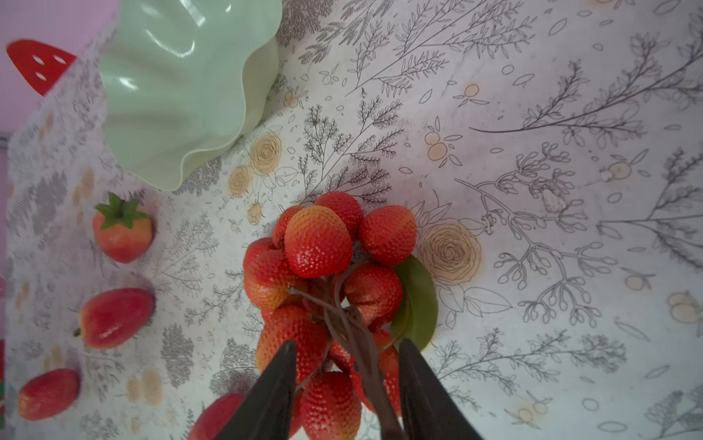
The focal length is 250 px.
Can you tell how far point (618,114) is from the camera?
Around 134mm.

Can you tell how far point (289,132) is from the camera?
Around 229mm.

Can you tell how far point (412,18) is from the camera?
Around 186mm.

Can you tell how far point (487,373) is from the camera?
Around 150mm.

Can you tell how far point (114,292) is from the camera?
Around 284mm.

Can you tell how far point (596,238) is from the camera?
Around 134mm.

